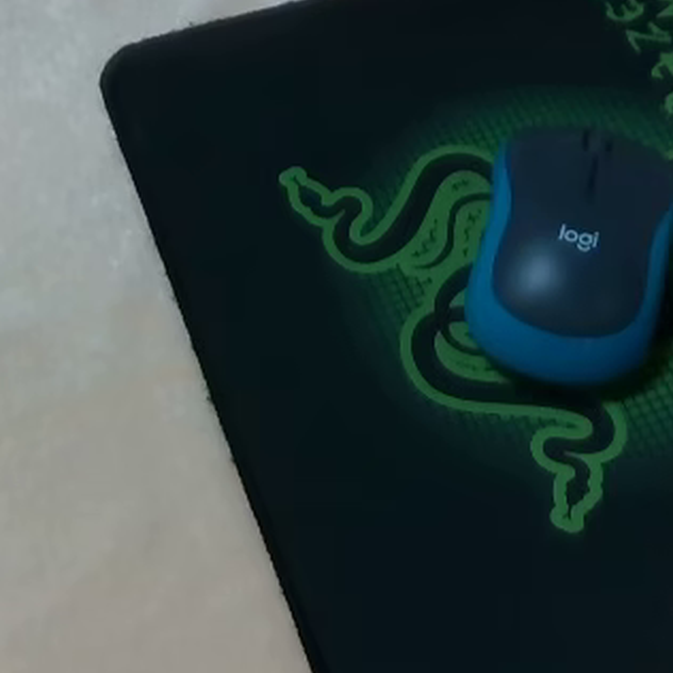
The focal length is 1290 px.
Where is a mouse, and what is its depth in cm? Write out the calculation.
Position in the image: (578, 252)
Opposite edges: (483, 236), (664, 275)
Span in the image = sqrt((664 - 483)^2 + (275 - 236)^2) = 185 px
True span ≈ 5.2 cm
Distance from the camera = focal length * true span / span in the image = 1290 * 5.2 / 185 = 36.3 cm
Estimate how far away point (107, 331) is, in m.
0.403
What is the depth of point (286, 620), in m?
0.355
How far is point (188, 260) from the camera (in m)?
0.414
